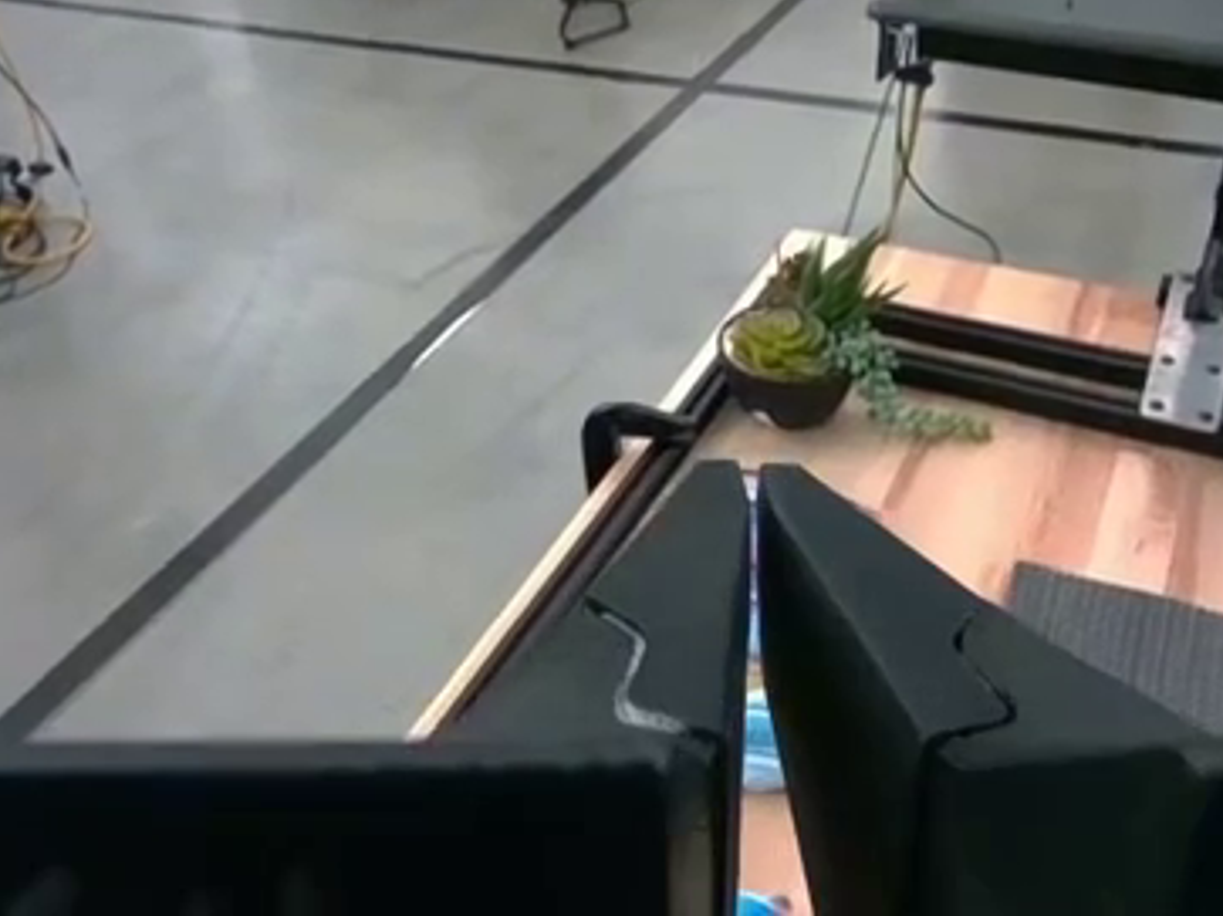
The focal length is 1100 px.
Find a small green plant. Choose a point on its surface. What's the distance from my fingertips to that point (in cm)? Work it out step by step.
Where the fingertips would meet: at (749, 508), depth ~ 11.0 cm
Small green plant: at (778, 339), depth ~ 76.4 cm
Forward = object depth - fingertip depth = 76.4 - 11.0 = 65.4 cm
Right of the fingertips ~ 8.1 cm
Down from the fingertips ~ -0.3 cm
Straight-line distance = sqrt(forward**2 + right**2 + down**2) = sqrt(65.4**2 + 8.1**2 + (-0.3)**2) = 65.9 cm
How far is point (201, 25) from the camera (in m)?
4.185
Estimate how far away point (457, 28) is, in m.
3.880
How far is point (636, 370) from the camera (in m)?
2.223
